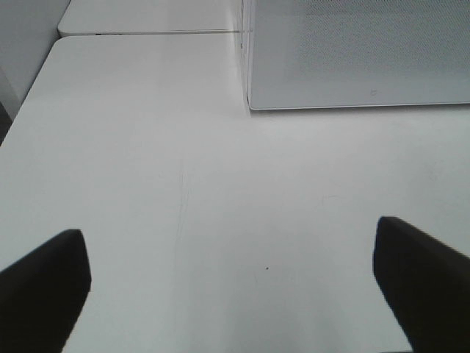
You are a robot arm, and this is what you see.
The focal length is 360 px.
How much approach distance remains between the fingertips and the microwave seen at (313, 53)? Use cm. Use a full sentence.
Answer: Moving straight along its axis, the tool tip reaches the level of the microwave after 37.4 cm.
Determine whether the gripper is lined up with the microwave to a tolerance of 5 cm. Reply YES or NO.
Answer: NO
